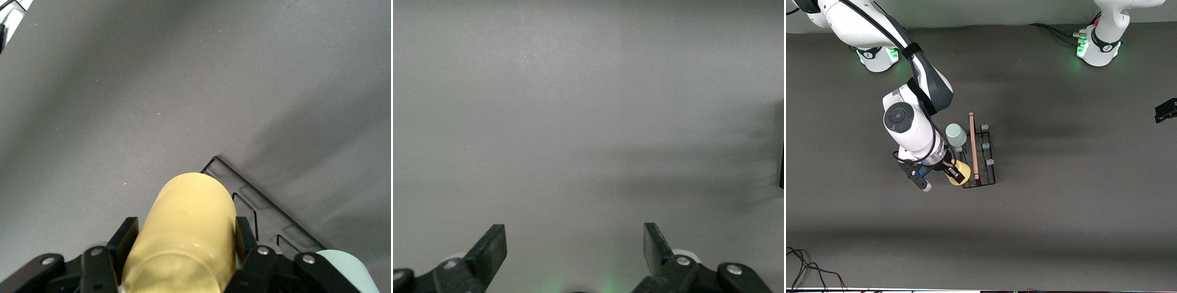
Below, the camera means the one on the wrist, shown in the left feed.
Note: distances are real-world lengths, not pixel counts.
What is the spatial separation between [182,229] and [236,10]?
286mm

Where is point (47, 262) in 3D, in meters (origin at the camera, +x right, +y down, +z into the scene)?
(-0.065, 0.050, 0.102)

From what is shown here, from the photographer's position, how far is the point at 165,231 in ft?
0.425

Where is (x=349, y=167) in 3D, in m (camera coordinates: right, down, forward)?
(0.202, 0.027, 0.310)

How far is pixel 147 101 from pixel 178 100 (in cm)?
4.9

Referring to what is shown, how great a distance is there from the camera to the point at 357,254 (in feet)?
1.082

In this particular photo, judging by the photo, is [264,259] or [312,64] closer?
[264,259]

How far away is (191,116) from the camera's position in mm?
340

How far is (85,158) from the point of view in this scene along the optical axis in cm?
39.1

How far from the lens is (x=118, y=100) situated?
358 mm

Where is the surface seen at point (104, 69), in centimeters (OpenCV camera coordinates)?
(-13.9, -11.8, 35.3)

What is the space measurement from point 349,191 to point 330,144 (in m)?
0.070

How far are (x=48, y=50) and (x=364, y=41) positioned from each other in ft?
1.447

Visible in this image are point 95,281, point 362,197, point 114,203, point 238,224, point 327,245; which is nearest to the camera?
point 95,281

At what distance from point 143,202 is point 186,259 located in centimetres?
28.3

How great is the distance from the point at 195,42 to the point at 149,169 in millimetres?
199

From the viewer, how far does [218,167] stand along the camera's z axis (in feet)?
1.138

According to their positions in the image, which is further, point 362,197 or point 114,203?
point 114,203

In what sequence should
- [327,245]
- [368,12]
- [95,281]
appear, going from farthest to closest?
[327,245]
[368,12]
[95,281]

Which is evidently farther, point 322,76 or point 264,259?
point 322,76

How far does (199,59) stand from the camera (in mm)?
322

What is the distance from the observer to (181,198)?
0.534 ft

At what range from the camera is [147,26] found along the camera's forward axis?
32.8cm
